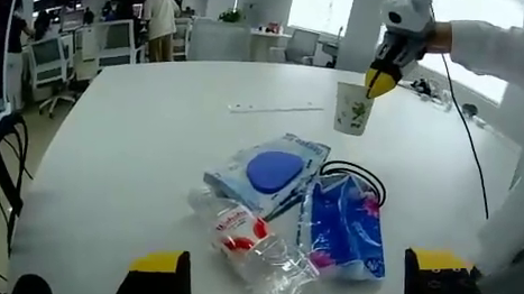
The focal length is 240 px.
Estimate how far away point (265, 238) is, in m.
0.208
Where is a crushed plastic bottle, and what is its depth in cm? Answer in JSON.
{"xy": [279, 274], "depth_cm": 19.4}
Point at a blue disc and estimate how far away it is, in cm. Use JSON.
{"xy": [272, 171], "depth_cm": 36.5}
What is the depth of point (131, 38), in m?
1.755
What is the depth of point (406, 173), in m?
0.480
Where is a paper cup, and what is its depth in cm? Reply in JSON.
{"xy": [354, 107], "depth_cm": 36.3}
